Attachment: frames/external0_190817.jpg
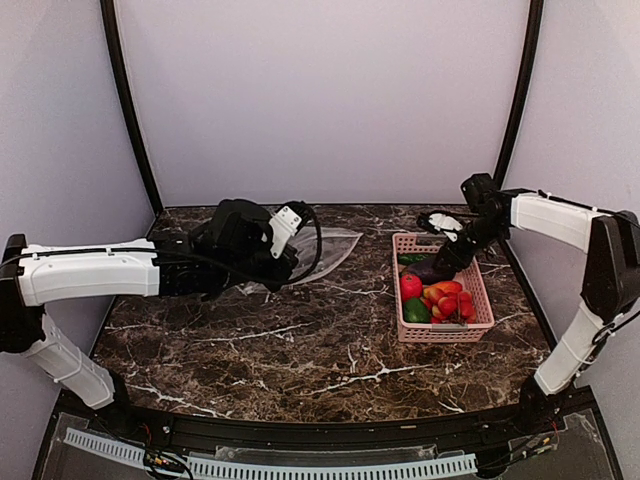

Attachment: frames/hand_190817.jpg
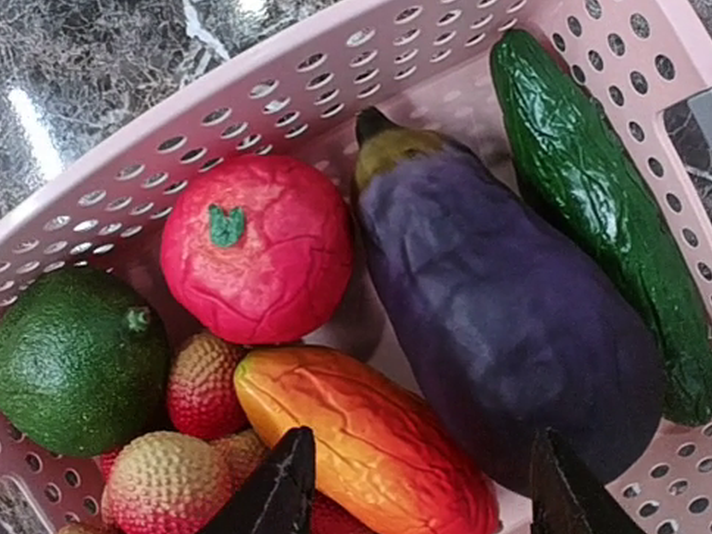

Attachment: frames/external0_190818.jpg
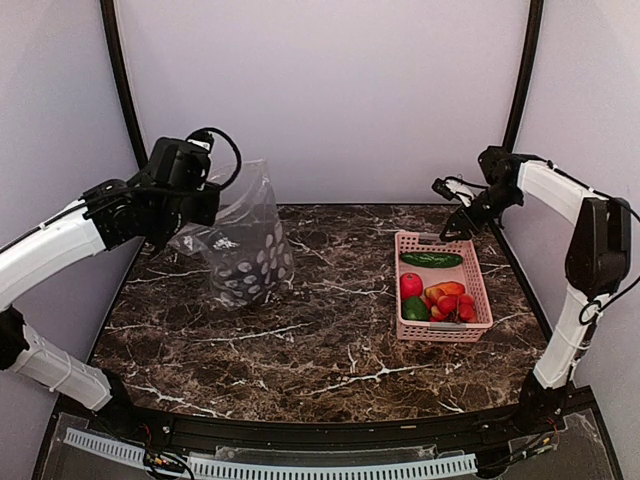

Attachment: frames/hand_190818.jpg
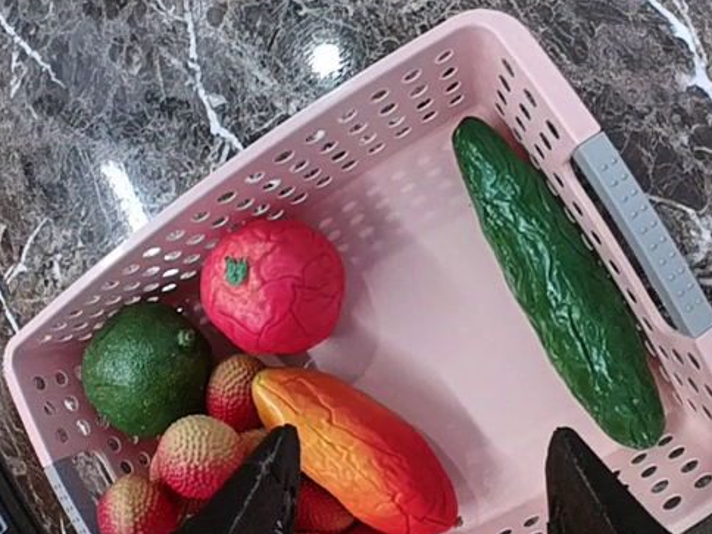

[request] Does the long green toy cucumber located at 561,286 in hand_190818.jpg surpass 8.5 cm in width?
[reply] no
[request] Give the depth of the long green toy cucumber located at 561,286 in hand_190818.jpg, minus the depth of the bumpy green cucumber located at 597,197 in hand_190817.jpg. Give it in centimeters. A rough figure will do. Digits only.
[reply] 4
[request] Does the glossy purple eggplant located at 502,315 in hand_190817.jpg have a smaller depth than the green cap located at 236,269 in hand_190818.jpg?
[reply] yes
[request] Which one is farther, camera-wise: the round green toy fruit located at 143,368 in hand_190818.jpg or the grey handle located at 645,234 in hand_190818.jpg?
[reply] round green toy fruit
